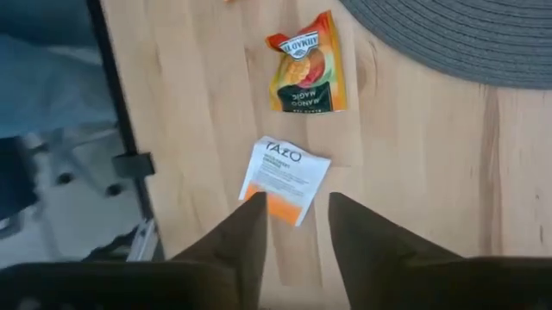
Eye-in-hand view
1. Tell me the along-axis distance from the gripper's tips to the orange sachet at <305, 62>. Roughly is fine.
13 cm
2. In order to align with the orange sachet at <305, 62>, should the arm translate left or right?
right
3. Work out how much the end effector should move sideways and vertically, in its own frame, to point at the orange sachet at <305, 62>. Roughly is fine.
1 cm right, then 5 cm up
